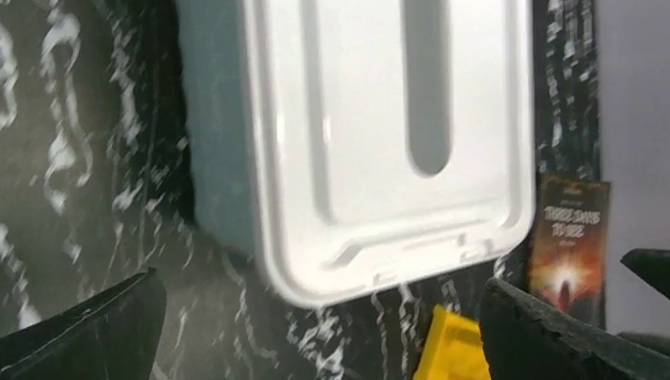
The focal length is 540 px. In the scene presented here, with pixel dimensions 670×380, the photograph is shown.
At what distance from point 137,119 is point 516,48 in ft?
0.84

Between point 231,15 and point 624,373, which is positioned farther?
point 231,15

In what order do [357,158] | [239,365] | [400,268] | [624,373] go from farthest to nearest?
[239,365] > [400,268] > [357,158] > [624,373]

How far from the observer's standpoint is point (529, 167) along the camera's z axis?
368 mm

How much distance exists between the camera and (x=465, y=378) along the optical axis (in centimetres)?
55.3

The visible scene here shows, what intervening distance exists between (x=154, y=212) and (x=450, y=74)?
21.6 cm

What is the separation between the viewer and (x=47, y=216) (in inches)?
12.85

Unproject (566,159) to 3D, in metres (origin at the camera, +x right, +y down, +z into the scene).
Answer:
(0.298, -0.038, 0.692)

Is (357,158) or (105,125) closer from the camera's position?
(357,158)

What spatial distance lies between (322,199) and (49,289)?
0.632 ft

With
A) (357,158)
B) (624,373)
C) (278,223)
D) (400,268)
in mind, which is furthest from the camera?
(400,268)

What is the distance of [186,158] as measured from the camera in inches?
15.02

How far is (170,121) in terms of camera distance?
1.227ft

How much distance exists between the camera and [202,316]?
1.284ft

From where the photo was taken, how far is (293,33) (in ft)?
0.82

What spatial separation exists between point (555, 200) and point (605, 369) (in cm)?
62.6

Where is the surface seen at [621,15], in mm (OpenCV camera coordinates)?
(386, -235, 734)

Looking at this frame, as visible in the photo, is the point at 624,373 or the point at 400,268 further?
the point at 400,268

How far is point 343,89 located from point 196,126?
0.13 m

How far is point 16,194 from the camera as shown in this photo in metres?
0.32

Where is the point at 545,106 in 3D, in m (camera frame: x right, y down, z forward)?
(0.256, -0.101, 0.658)

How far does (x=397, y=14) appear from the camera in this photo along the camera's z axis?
0.29m

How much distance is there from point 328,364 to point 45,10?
34.4 centimetres
